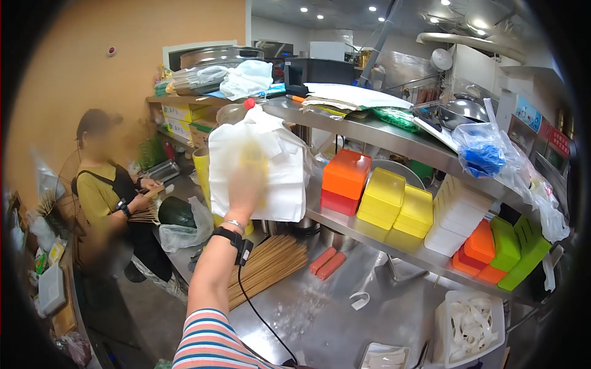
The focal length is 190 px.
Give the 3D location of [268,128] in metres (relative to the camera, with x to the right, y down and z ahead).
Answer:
(-0.058, -0.137, 0.449)

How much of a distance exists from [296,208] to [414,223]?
0.349 m

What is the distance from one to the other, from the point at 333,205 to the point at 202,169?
1.478 ft

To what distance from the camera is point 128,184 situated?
27.91 inches

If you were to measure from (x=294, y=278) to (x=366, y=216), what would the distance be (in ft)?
1.289

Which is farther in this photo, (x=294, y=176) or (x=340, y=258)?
(x=340, y=258)

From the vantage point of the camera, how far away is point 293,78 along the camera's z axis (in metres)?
0.501

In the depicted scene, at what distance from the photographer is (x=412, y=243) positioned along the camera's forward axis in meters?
0.476

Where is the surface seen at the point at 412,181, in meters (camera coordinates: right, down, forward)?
(1.233, -0.033, 1.669)

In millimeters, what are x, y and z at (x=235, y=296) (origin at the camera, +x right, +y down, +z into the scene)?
(-200, 397, 565)

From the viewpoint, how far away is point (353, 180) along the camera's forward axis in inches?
19.99

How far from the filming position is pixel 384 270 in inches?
26.68

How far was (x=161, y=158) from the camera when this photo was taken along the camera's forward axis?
1273 mm

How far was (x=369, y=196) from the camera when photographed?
19.19 inches

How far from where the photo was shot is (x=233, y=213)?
16.93 inches

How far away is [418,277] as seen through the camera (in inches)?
25.24

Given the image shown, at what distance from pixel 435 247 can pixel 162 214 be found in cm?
103.8

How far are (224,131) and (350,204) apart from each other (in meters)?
0.409

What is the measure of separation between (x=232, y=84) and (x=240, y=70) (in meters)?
0.083
